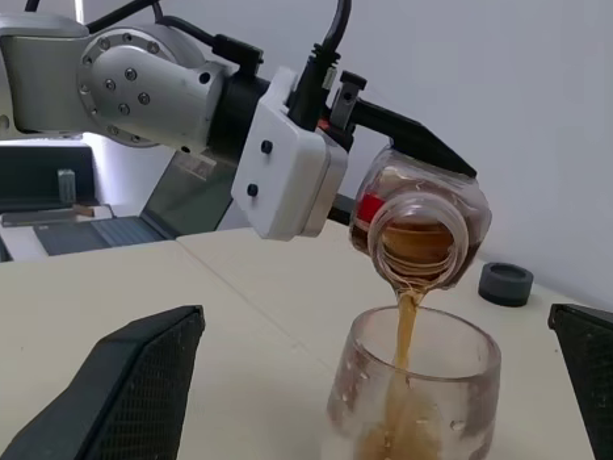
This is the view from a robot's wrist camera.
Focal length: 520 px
> Which direction, right or left as seen by the camera, moves the drink at [401, 339] horizontally farther from the small dark cap at [506, 284]?
Left
> To push the small dark cap at [506, 284] away from the drink at [401, 339], which side of the small dark cap at [506, 284] does my hand go on, left or right, from the camera's view?
Left
> If the small dark cap at [506, 284] and the drink at [401, 339] swapped places, would the small dark cap at [506, 284] end up closer to the camera than it is now?
Yes
